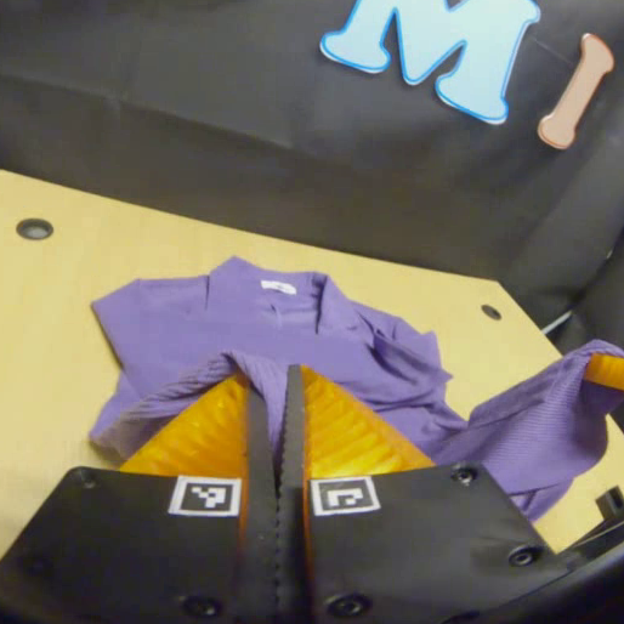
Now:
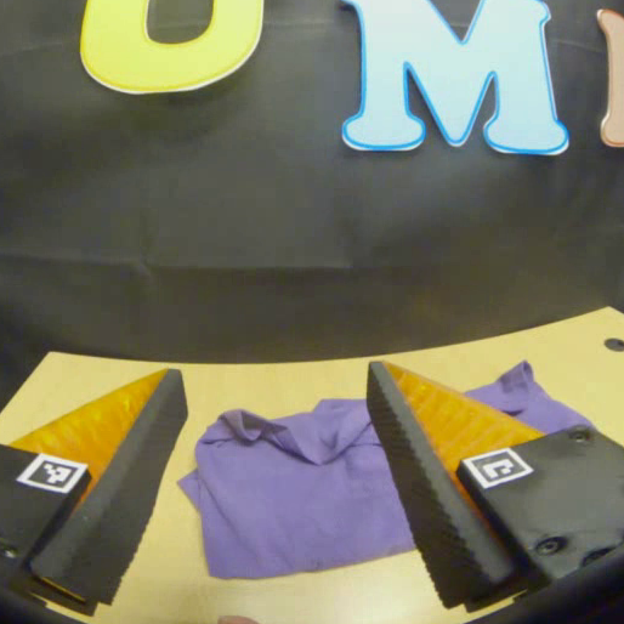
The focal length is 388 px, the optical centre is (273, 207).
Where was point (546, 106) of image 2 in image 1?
[499, 83]
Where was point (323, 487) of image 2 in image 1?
[213, 314]
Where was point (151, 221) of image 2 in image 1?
[135, 70]
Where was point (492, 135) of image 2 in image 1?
[442, 87]
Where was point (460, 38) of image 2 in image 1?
[450, 6]
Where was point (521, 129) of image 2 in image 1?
[469, 92]
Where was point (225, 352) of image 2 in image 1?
[159, 199]
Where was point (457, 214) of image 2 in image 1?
[388, 136]
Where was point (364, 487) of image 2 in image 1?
[247, 323]
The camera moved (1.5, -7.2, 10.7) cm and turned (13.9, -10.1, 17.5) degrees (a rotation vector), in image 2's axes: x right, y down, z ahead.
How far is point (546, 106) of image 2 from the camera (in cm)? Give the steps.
In image 1: (499, 83)
Lens distortion: too large to triangulate
Estimated depth ≈ 49.1 cm
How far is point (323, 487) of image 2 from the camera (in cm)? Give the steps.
In image 1: (213, 314)
Lens distortion: too large to triangulate
Estimated depth ≈ 30.2 cm
